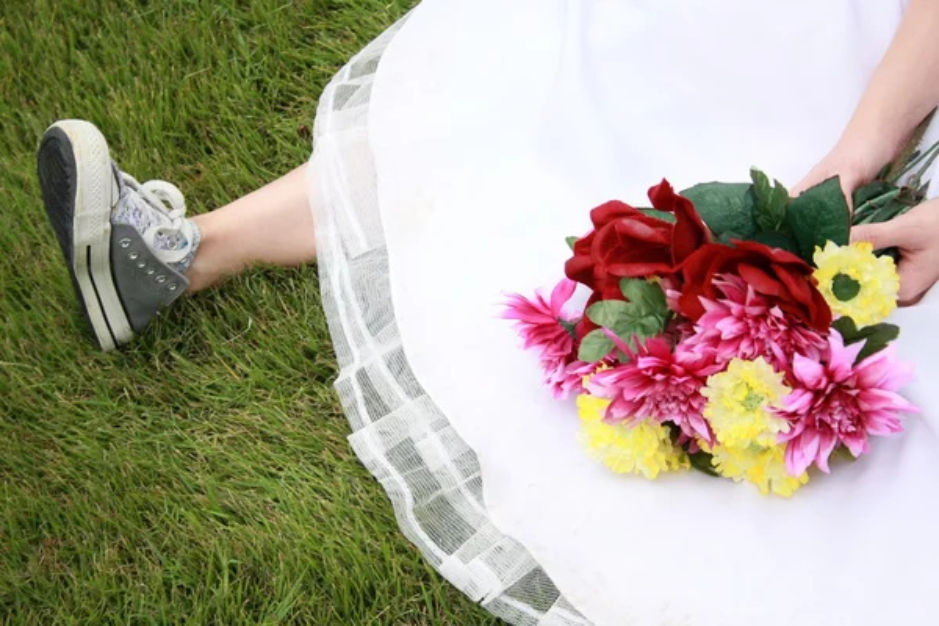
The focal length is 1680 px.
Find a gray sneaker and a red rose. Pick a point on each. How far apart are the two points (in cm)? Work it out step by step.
Gray sneaker: pixel (113, 232), depth ~ 180.4 cm
Red rose: pixel (758, 276), depth ~ 133.6 cm
Gap across the image ~ 61.5 cm
Depth gap = 180.4 - 133.6 = 46.8 cm
Distance = sqrt(gap across the image**2 + depth gap**2) = sqrt(61.5**2 + 46.8**2) = 77.3 cm
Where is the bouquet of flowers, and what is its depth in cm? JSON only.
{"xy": [728, 329], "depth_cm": 135.3}
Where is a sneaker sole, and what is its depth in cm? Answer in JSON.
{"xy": [85, 221], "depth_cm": 177.9}
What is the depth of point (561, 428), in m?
1.479
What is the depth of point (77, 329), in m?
1.966
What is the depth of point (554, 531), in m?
1.447
